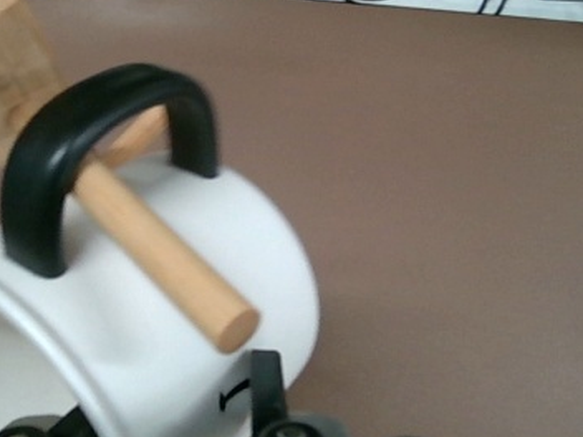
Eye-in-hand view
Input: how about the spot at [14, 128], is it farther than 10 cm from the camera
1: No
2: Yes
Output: 2
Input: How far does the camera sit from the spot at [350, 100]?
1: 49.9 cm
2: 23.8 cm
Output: 1
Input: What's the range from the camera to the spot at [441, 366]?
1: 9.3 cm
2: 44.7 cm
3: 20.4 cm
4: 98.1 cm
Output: 2
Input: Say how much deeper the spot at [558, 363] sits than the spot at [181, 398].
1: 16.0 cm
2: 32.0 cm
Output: 2
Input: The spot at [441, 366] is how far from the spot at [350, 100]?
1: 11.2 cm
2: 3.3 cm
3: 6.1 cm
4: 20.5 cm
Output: 4
